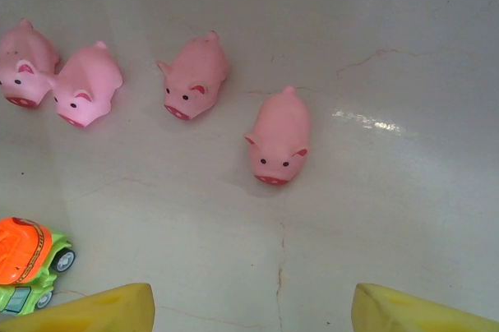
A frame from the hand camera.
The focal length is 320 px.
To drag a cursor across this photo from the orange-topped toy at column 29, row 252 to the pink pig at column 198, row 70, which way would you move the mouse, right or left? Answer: right
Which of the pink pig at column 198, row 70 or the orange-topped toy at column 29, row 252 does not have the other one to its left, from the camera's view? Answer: the orange-topped toy
